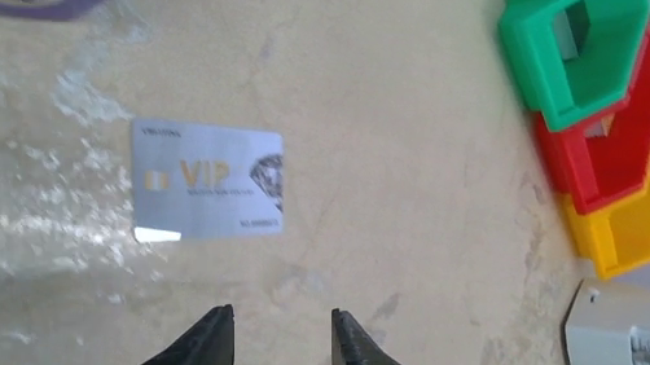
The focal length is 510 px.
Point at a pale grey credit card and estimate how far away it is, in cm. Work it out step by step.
Position in the image: (206, 179)
Edge pixels: (207, 124), (207, 237)
Size in the image = 237 - 124 = 113 px
True size ≈ 5.4 cm
Distance from the camera = focal length × true size / size in the image = 510 × 5.4 / 113 = 24.4 cm
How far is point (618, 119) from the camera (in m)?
0.595
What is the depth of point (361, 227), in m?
0.325
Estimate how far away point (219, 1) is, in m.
0.242
